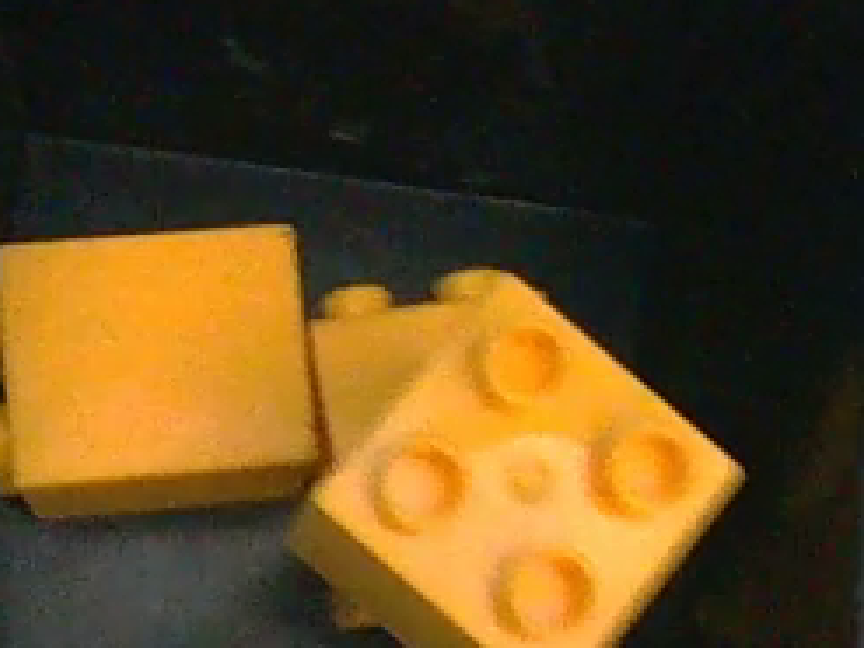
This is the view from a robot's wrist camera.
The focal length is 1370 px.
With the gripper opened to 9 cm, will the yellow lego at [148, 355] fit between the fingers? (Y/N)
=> Y
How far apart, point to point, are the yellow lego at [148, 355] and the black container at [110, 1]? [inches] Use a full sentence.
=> The straight-line distance between the yellow lego at [148, 355] and the black container at [110, 1] is 1.7 in.
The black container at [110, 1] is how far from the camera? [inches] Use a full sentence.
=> The black container at [110, 1] lies at roughly 6.6 in from the camera.
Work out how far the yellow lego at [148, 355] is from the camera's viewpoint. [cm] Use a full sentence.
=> The yellow lego at [148, 355] is at a depth of 17.3 cm.
